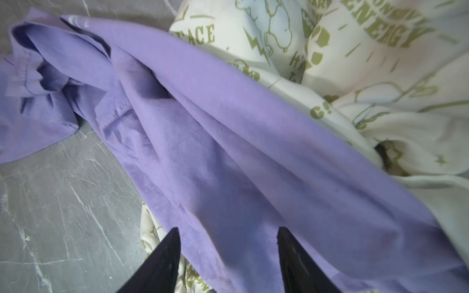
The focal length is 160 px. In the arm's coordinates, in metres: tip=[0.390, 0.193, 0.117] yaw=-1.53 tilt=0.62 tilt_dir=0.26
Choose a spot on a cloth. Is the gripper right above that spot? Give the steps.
Cloth: pixel (232, 167)
Where the gripper would land: (240, 199)
Offset right in the picture ≈ -0.001 m
Offset up in the picture ≈ 0.036 m
Picture right, in the arm's axes = (cos(yaw), sin(yaw)) = (cos(-1.53), sin(-1.53)) = (0.041, -0.999)
Picture up, in the arm's axes = (-sin(yaw), cos(yaw)) = (0.999, 0.041)
Move = offset right × picture right + offset up × picture up = -0.001 × (0.041, -0.999) + 0.036 × (0.999, 0.041) = (0.036, 0.002) m
Target = tip + move = (0.390, 0.193) + (0.036, 0.002) = (0.426, 0.195) m
Distance to move = √(0.036² + 0.002²) = 0.036 m
Lined up (within 0.02 m)? 0.036 ≥ 0.02, so no
